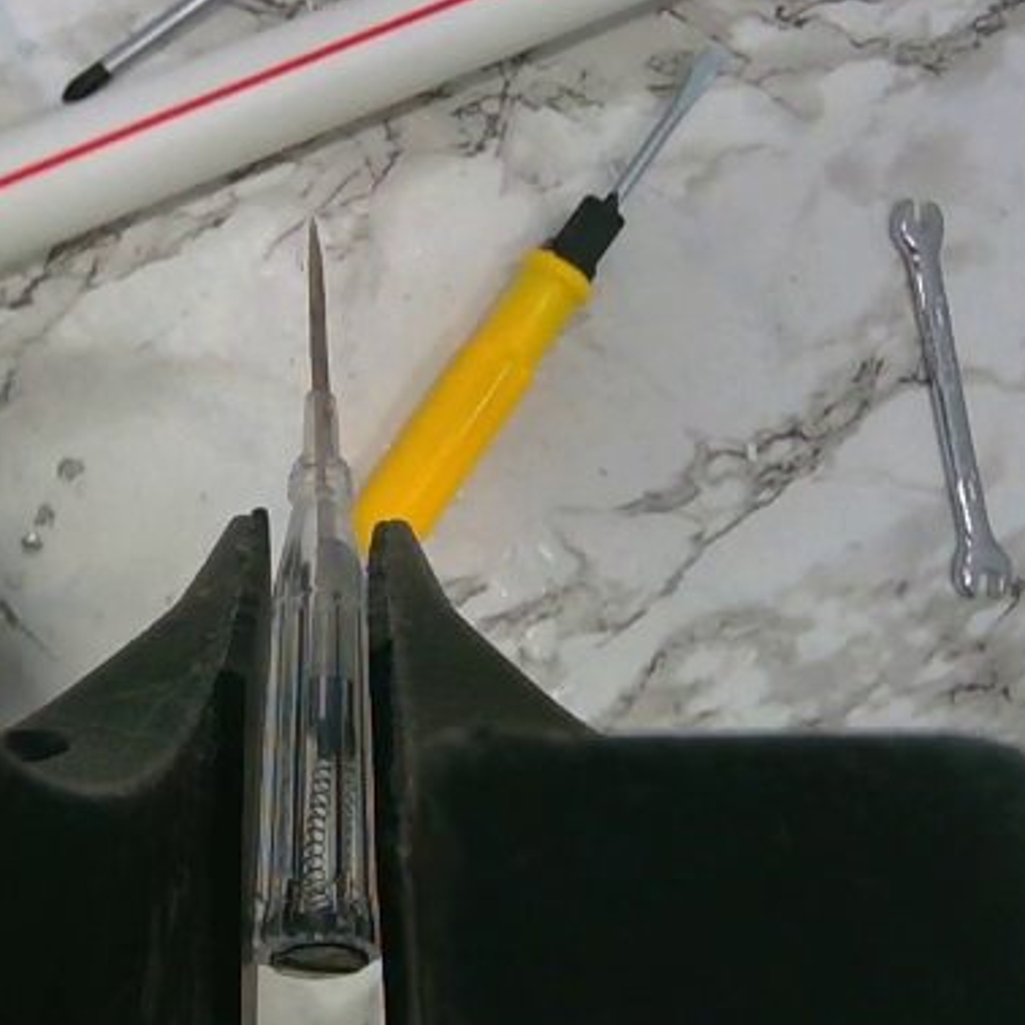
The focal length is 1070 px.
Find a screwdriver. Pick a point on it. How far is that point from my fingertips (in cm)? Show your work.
Where the fingertips would meet: pixel (335, 548), depth ~ 14.9 cm
Screwdriver: pixel (486, 380), depth ~ 24.3 cm
Forward = object depth - fingertip depth = 24.3 - 14.9 = 9.4 cm
Right of the fingertips ~ 3.1 cm
Down from the fingertips ~ -2.6 cm
Distance = sqrt(forward**2 + right**2 + down**2) = sqrt(9.4**2 + 3.1**2 + (-2.6)**2) = 10.2 cm
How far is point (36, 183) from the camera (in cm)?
21.5
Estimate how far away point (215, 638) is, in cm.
10.0
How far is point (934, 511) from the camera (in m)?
0.285
